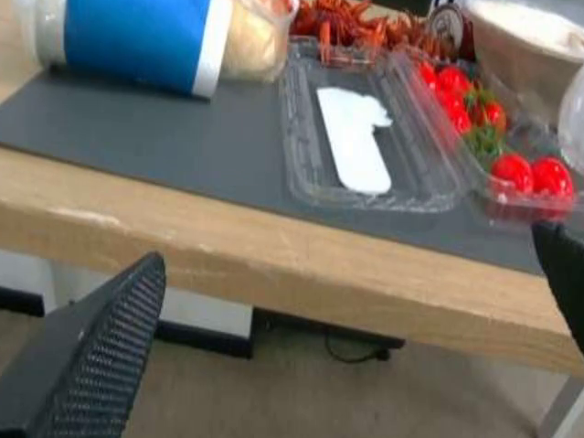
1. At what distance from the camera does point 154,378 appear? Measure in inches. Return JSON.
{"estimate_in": 41.0}
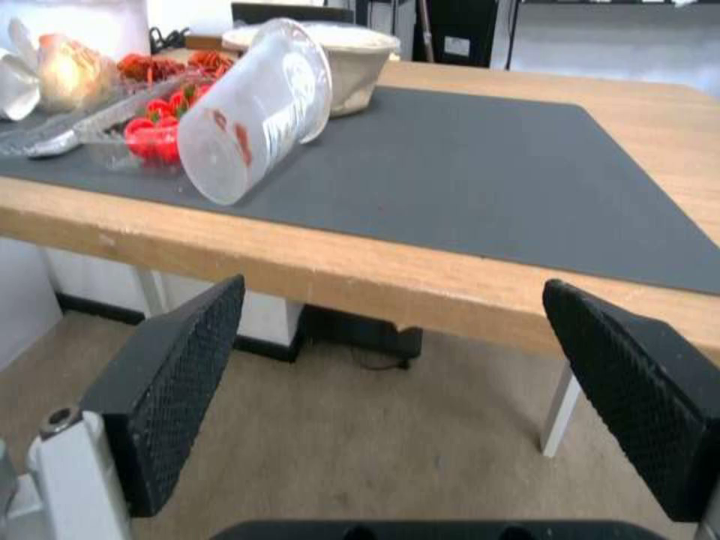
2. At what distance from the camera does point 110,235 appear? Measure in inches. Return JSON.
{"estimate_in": 9.6}
